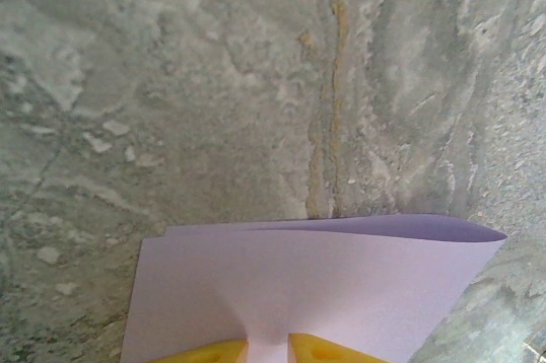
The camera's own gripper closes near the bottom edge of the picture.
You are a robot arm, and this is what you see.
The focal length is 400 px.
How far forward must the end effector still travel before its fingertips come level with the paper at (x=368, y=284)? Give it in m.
0.015
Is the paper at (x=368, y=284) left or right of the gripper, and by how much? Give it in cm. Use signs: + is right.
+2.8
